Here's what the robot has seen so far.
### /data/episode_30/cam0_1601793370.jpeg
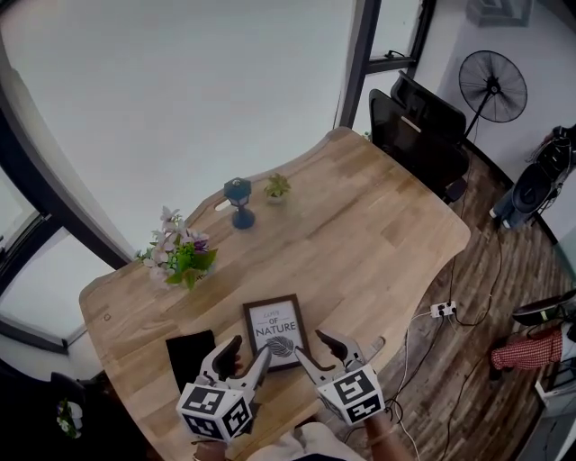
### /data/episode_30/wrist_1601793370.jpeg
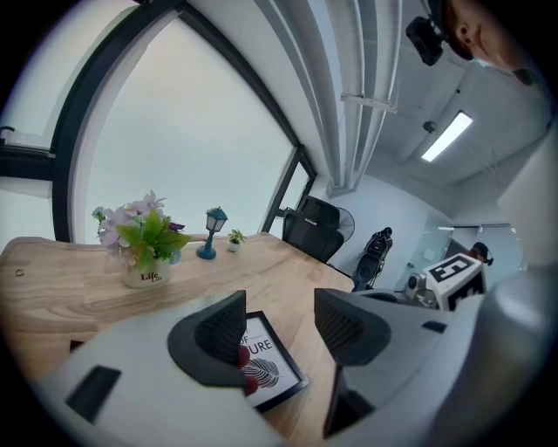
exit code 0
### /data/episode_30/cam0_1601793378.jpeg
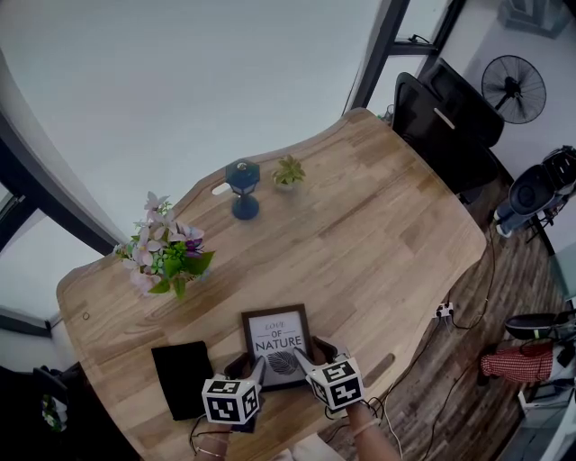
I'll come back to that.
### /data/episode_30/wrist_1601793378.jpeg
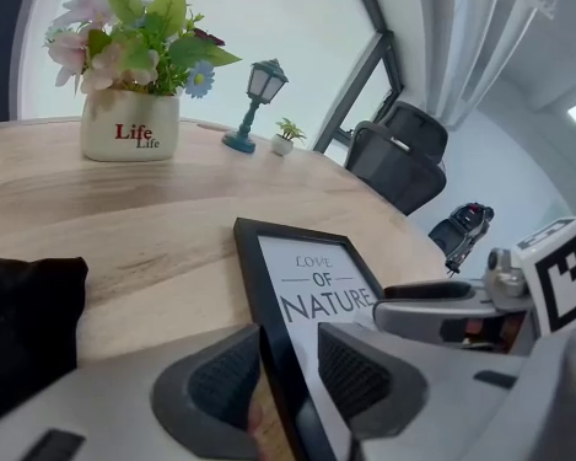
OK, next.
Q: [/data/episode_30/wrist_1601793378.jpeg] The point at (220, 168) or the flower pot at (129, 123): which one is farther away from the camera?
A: The point at (220, 168)
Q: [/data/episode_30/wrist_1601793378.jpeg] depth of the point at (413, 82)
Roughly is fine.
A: 1.3 m
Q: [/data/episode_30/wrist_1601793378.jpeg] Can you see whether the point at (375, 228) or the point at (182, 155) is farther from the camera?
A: The point at (375, 228)
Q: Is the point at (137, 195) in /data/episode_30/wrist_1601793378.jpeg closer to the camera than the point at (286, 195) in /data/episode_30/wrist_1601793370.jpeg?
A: Yes
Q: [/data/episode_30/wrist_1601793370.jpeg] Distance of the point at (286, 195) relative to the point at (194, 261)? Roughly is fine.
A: 1.5 m
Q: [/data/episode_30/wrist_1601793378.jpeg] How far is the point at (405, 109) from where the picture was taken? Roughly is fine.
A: 0.6 m
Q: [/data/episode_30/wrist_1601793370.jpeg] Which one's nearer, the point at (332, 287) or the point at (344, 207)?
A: The point at (332, 287)
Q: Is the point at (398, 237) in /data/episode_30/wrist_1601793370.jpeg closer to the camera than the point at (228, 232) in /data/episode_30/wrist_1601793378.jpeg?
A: No
